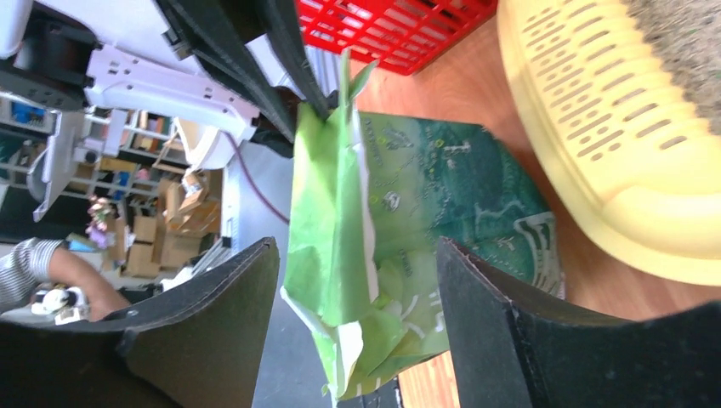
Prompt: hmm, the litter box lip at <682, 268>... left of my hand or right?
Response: The side of the gripper that the litter box lip at <682, 268> is on is the right.

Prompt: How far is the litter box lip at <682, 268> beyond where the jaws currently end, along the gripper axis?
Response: The forward distance from the fingertips along the gripper's pointing direction to the litter box lip at <682, 268> is 0.6 cm.

